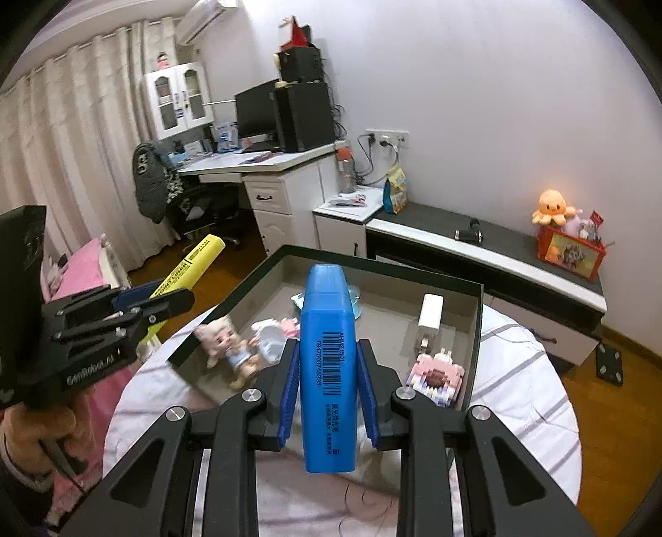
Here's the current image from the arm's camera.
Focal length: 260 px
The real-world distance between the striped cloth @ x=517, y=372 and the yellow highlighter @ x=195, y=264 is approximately 33.7 cm.
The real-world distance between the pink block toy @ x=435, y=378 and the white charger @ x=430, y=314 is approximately 7.1 cm.
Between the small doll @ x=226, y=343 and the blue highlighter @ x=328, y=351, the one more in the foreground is the blue highlighter.
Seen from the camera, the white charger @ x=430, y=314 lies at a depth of 25.5 cm.
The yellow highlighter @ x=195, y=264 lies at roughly 17.7 cm from the camera.
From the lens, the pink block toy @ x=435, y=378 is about 21.2 cm away.
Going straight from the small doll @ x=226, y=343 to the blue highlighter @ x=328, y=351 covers 18.9 cm.
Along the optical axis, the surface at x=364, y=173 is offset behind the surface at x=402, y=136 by 26.9 cm.
